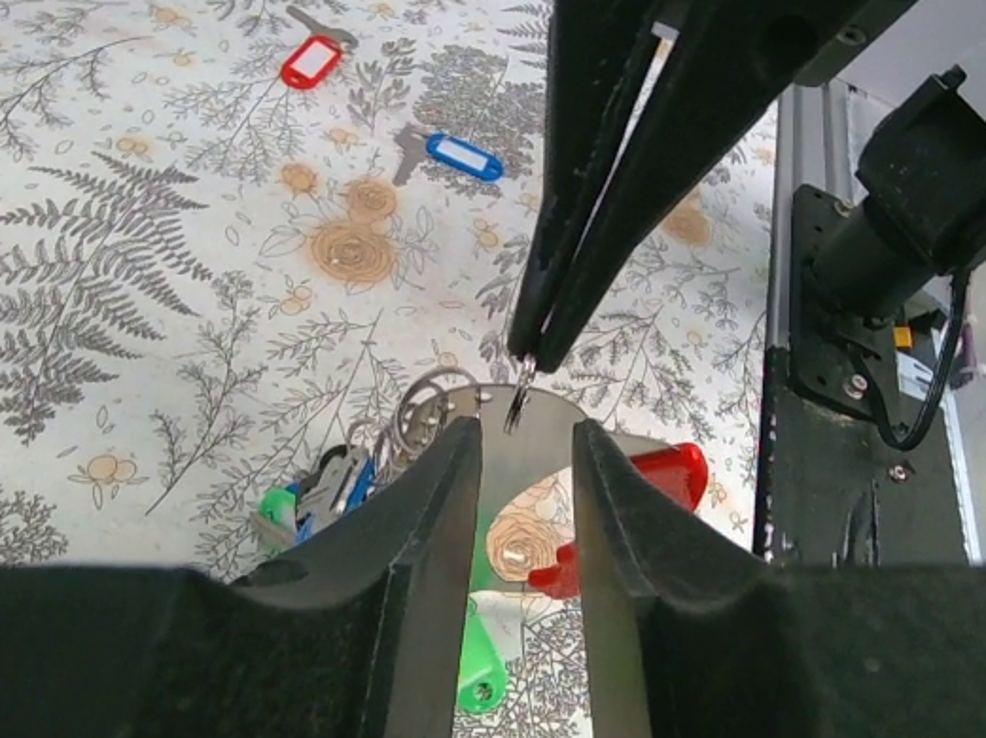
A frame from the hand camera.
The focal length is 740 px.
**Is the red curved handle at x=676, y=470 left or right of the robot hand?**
right

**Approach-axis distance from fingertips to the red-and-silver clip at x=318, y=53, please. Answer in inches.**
13 inches

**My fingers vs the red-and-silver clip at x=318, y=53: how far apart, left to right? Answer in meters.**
left 0.13 meters

